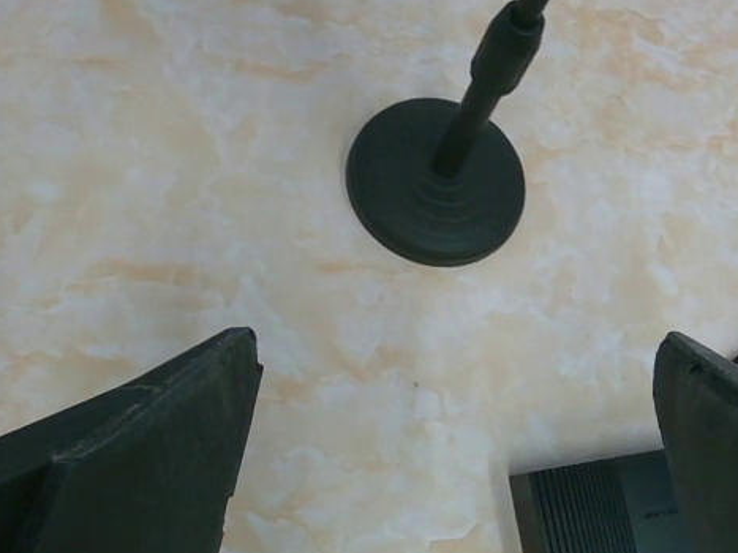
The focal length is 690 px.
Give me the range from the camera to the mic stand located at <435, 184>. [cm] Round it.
about 40 cm
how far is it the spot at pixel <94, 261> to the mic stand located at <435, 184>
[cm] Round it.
about 19 cm
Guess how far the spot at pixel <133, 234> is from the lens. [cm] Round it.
about 38 cm
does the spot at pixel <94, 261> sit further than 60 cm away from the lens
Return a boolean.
false
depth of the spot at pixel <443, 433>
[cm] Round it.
about 36 cm
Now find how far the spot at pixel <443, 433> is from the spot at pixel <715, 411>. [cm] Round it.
about 26 cm
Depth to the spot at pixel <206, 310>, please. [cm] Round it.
about 37 cm
